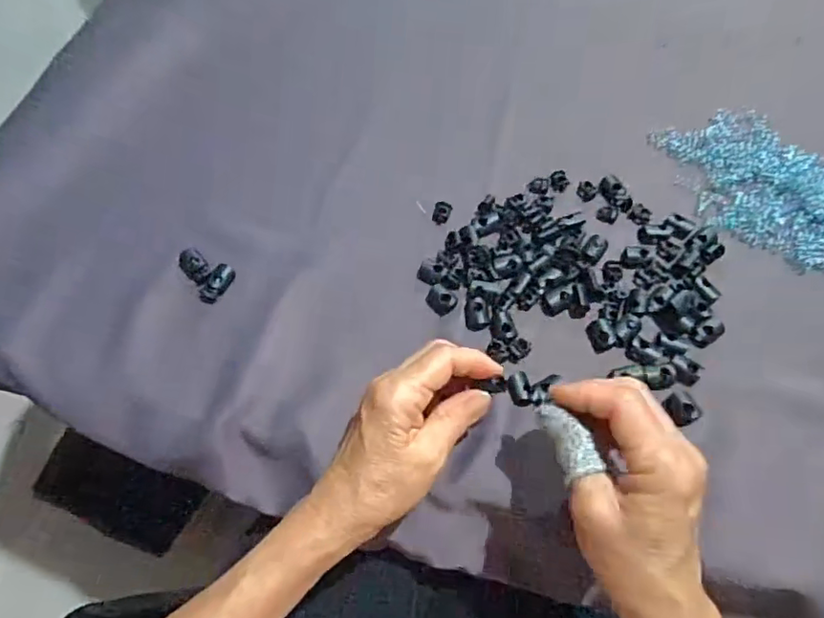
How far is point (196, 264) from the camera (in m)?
0.401
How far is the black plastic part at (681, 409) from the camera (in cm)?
35.6
